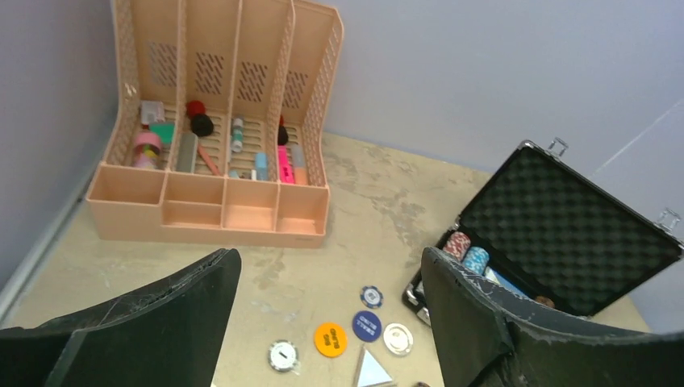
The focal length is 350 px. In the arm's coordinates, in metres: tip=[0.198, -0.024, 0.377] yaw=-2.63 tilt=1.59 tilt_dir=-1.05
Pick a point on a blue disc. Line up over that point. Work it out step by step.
Blue disc: at (366, 326)
Spot straight below the gripper: below the image
Offset right in the image ~ 0.162 m
Offset up in the image ~ 0.139 m
Image right, in the arm's axes = (cos(yaw), sin(yaw)) = (cos(-2.63), sin(-2.63)) = (-0.872, -0.490)
Image up, in the arm's axes = (-sin(yaw), cos(yaw)) = (0.490, -0.872)
Move = offset right * image right + offset up * image up = 0.162 * (-0.872, -0.490) + 0.139 * (0.490, -0.872) = (-0.073, -0.201) m
New position = tip + move = (0.198, -0.024) + (-0.073, -0.201) = (0.125, -0.225) m
Distance to move = sqrt((-0.073)**2 + (-0.201)**2) = 0.214 m
Lined up to begin with (within 0.02 m)? 0.214 >= 0.02, so no
